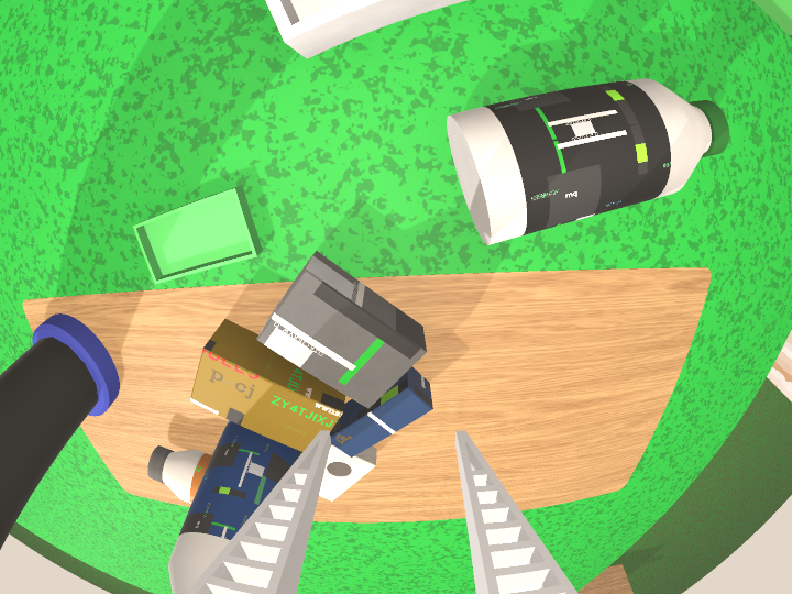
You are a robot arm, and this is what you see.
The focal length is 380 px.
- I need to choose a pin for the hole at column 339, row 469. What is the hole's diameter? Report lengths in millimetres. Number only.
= 18
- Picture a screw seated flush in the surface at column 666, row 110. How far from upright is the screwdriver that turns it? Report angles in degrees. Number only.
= 31
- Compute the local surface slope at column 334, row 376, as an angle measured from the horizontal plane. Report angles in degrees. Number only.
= 0
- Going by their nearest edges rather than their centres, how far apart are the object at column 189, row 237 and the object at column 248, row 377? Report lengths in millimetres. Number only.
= 35
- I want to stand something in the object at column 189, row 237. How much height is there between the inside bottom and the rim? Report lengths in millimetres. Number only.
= 8
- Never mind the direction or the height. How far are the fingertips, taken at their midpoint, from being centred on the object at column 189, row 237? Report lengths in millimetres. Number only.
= 125
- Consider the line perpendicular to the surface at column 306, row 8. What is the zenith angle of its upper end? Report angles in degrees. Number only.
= 0
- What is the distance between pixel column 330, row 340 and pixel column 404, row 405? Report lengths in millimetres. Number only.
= 59
